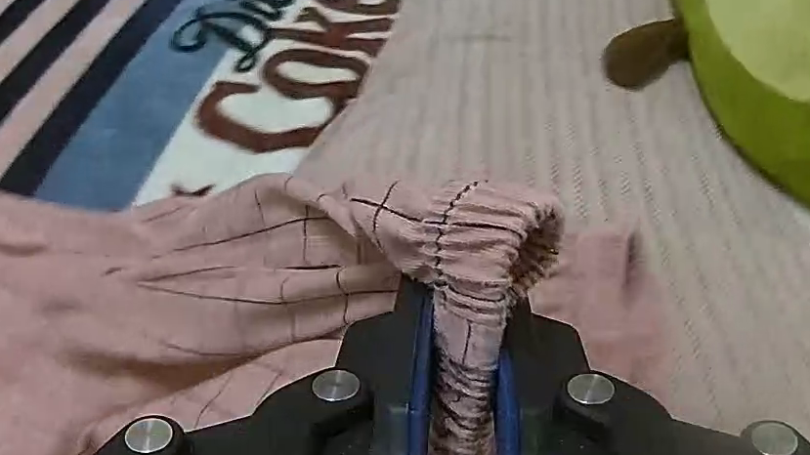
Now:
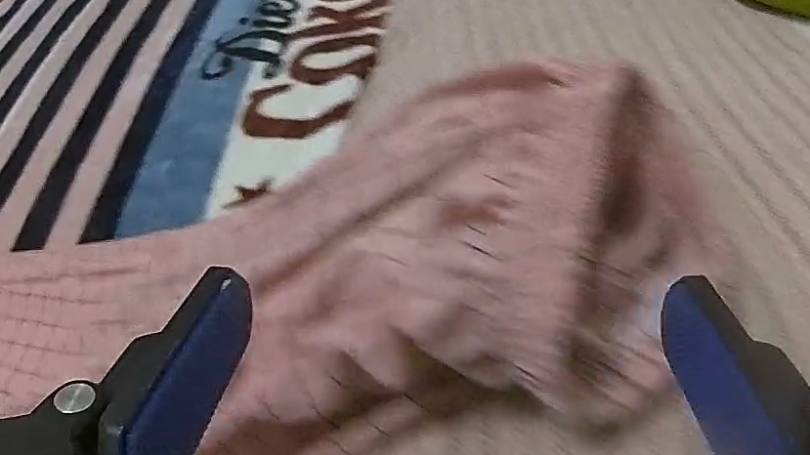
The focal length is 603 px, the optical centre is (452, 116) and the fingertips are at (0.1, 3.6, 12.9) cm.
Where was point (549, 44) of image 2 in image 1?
[542, 141]
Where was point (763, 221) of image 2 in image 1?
[702, 406]
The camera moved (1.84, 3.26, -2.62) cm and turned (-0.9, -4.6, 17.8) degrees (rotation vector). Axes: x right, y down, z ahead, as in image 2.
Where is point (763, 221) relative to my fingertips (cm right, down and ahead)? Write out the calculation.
In image 1: (702, 406)
Lens distortion: too large to triangulate
Estimated depth ≈ 19.4 cm
Right of the camera ≈ 11.2 cm
Down from the camera ≈ 3.8 cm
Offset = (right, down, depth) − fingertips = (11.2, 3.8, 19.4) − (0.1, 3.6, 12.9) = (11.1, 0.2, 6.5) cm
Would the fingertips close on that exact spot? no
